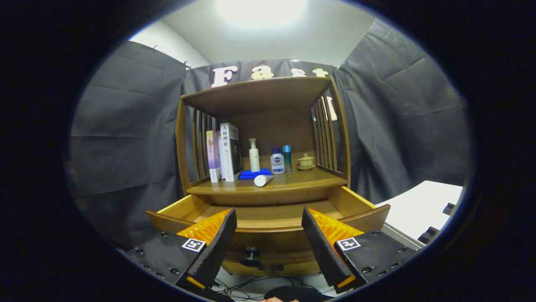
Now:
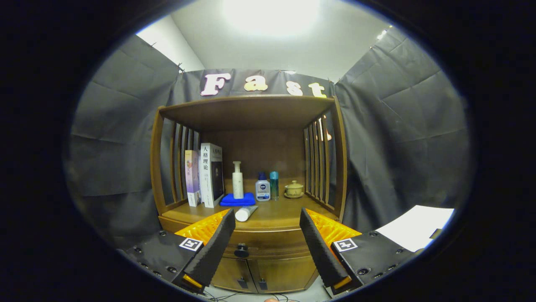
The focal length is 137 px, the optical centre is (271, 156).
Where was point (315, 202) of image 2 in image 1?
[325, 171]
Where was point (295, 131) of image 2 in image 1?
[302, 110]
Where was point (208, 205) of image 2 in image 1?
[229, 179]
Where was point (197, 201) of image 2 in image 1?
[218, 177]
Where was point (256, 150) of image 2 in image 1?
[269, 129]
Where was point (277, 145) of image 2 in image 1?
[287, 124]
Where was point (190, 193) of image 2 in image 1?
[212, 169]
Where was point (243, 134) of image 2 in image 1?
[256, 116]
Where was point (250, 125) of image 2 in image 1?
[261, 107]
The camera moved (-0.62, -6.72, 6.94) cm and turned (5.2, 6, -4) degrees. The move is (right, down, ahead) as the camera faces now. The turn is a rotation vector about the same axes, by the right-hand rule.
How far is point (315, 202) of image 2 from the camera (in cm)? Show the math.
In image 1: (325, 171)
Lens distortion: too large to triangulate
Depth by eye ≈ 48.1 cm
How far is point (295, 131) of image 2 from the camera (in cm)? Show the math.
In image 1: (302, 110)
Lens distortion: too large to triangulate
Depth by eye ≈ 67.9 cm
